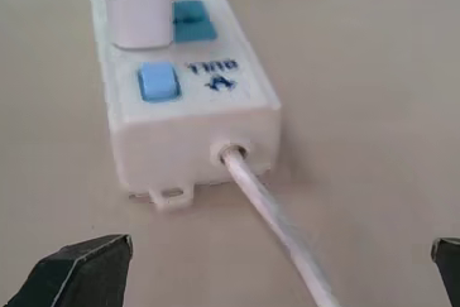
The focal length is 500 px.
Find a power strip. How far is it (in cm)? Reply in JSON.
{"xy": [190, 99], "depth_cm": 17.1}
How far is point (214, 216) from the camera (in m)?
0.19
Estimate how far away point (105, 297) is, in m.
0.09
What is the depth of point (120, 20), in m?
0.18
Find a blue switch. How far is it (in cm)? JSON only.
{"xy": [158, 82], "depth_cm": 17.0}
